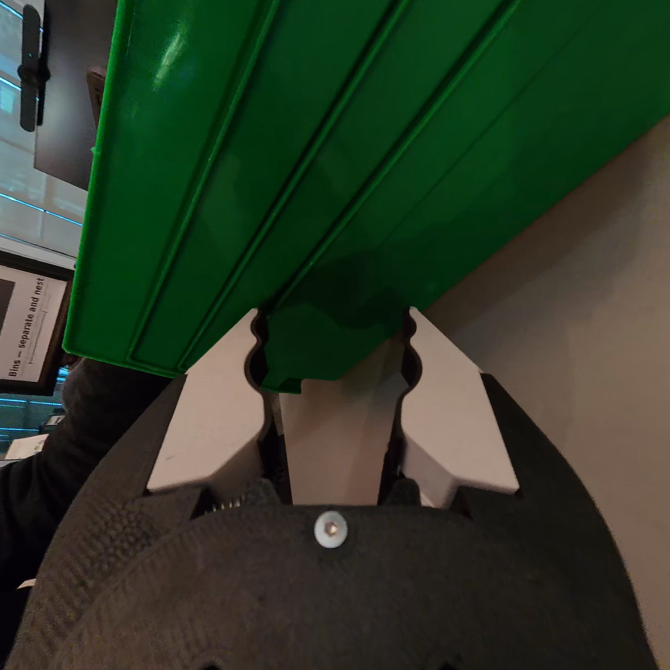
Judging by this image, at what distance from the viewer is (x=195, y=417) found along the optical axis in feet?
0.245

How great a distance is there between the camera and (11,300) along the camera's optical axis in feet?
1.630

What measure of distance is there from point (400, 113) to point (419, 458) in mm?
108

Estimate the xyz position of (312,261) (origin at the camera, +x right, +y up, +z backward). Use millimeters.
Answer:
(-10, 35, -133)

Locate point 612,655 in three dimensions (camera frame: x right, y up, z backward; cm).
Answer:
(3.9, -4.5, -4.0)

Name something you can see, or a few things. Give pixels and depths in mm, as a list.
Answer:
- framed white sign (29, 326): 515 mm
- dark wall panel (68, 109): 2500 mm

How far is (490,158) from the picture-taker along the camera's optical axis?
0.378ft

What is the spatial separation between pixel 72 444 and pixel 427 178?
441 mm

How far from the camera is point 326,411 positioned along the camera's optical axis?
255 mm

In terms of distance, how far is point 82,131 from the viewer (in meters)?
2.621

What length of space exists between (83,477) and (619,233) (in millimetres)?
512

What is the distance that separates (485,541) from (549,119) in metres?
0.144

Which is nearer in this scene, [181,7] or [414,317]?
[181,7]

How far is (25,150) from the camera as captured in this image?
3.680 meters

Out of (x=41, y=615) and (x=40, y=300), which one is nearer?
(x=41, y=615)

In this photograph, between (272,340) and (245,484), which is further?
(272,340)

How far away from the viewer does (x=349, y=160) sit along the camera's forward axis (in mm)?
103

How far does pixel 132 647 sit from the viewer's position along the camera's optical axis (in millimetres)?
37
